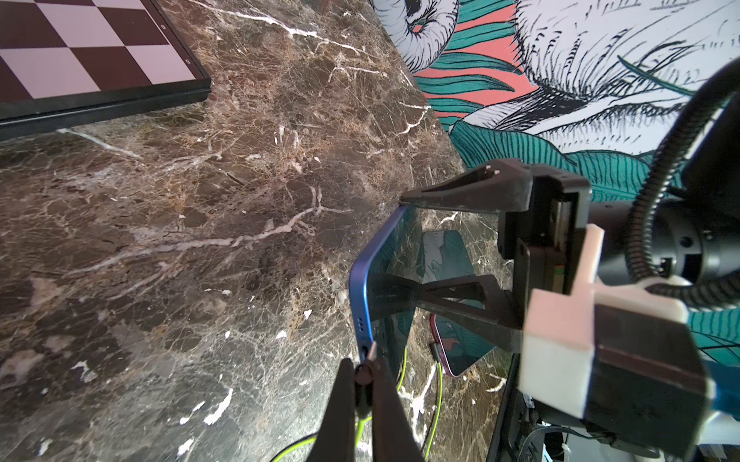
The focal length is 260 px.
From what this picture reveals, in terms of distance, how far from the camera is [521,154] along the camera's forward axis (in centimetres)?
55.2

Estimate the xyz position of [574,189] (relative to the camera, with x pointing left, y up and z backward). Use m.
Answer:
(-0.110, 0.017, -0.135)

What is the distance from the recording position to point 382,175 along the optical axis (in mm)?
370

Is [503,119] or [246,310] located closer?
[246,310]

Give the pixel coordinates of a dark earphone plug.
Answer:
(364,378)

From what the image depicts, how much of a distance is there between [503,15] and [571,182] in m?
0.523

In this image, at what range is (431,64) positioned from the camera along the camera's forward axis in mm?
602

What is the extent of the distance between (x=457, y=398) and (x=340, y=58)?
477 millimetres

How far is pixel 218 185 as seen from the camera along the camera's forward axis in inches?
8.91

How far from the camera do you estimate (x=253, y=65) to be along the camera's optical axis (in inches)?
11.79

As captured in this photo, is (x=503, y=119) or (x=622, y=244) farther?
(x=503, y=119)

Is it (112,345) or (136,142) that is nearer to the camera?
(112,345)

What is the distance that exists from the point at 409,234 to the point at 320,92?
26.5cm

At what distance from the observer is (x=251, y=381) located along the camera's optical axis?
19.0cm

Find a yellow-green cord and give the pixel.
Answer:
(360, 427)

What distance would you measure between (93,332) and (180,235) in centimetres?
7.1

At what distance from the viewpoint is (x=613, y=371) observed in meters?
0.082

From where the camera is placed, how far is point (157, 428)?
0.505 feet

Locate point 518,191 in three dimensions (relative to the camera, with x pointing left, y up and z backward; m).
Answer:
(-0.085, 0.016, -0.142)
